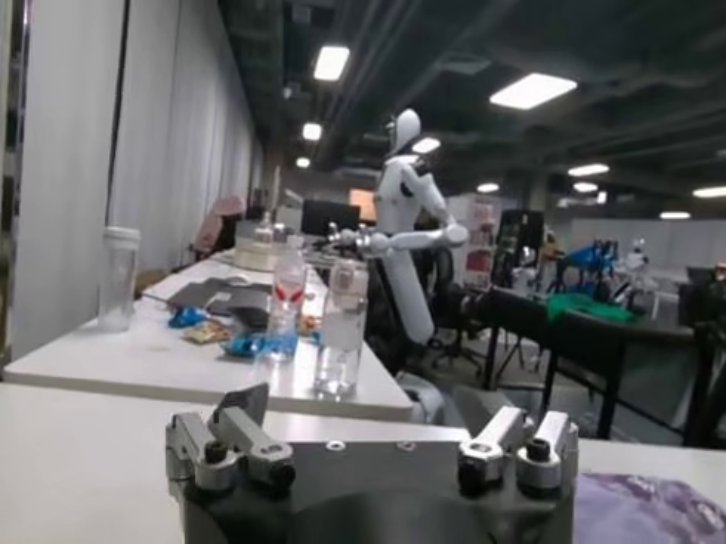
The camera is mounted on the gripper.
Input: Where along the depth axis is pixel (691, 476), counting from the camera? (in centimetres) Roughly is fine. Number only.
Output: 64
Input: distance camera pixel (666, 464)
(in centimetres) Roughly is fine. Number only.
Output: 66
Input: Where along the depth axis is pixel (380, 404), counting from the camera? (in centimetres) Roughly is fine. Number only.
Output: 73
